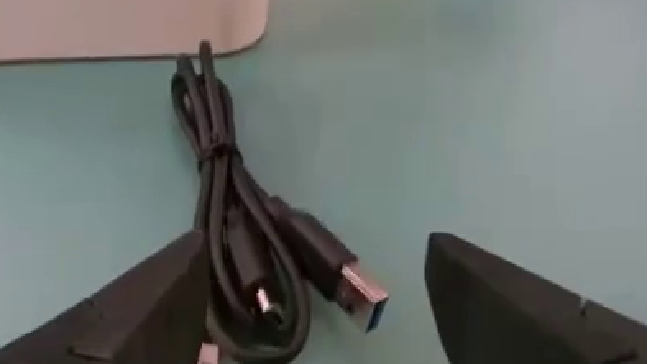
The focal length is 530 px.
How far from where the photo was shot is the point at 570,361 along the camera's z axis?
2.66 inches

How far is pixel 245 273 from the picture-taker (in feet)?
0.450

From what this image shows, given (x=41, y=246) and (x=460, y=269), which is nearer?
(x=460, y=269)

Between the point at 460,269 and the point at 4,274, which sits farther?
the point at 4,274

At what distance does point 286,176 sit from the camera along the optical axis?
0.177m

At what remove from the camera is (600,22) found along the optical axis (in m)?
0.263

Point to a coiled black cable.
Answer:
(243, 246)

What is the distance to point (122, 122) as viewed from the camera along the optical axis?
0.187 meters

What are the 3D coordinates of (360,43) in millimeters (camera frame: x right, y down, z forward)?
(16, -61, 233)

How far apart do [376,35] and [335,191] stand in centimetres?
9.5

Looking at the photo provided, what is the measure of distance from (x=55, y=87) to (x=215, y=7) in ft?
0.230

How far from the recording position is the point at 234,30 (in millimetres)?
209

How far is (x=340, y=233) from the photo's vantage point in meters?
0.164

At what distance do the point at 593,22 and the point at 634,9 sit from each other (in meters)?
0.030

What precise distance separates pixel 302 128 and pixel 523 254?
0.273 feet

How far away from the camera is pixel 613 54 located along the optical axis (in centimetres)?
24.4

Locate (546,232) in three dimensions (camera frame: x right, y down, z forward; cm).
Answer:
(6.9, 1.5, 17.3)

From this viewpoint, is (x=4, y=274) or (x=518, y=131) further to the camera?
(x=518, y=131)
